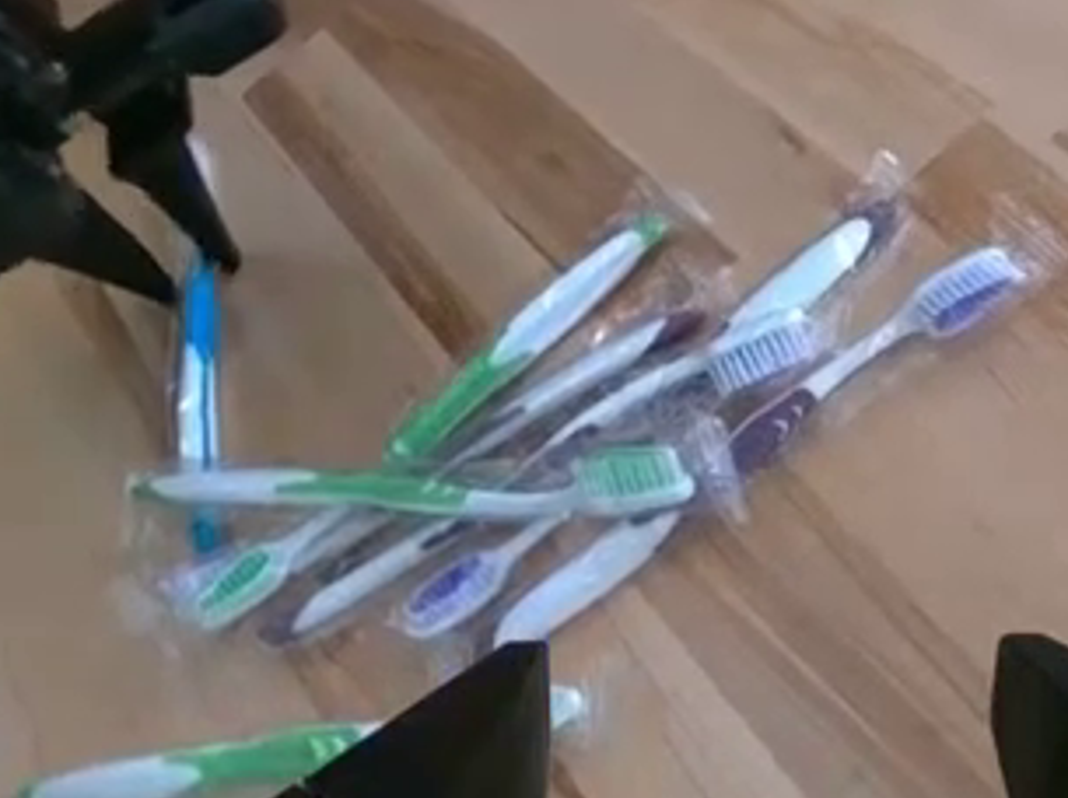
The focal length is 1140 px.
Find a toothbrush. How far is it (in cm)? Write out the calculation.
Pixel: (597, 274)
Edge pixels: (394, 461), (658, 215)
Size in the image = √((658 - 394)² + (461 - 215)²) = 361 px
Real size ≈ 11.3 cm
Distance from the camera = focal length × real size / size in the image = 1140 × 11.3 / 361 = 35.7 cm
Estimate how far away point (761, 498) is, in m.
0.310
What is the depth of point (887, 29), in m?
0.366
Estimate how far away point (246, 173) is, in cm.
43.6
